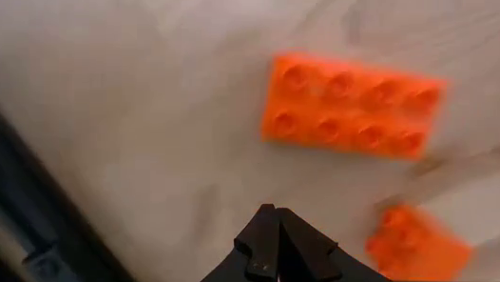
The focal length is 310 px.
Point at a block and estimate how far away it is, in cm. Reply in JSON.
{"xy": [346, 106], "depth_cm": 12.3}
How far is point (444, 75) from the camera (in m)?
0.132
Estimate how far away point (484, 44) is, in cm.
12.7
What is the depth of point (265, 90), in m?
0.137
